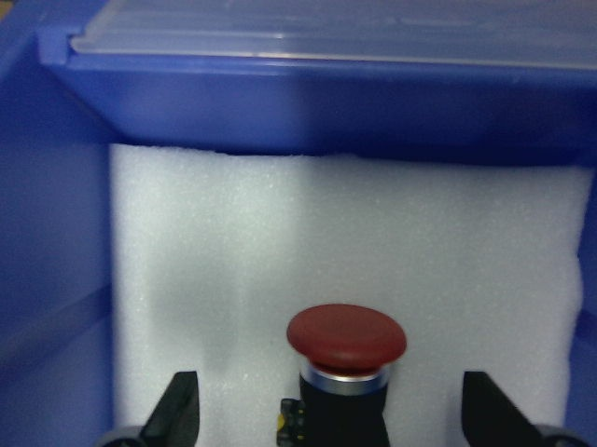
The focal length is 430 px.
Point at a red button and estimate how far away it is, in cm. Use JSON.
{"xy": [347, 339], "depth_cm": 13.4}
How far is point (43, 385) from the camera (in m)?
0.128
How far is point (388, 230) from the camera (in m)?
0.159
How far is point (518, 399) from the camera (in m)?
0.167
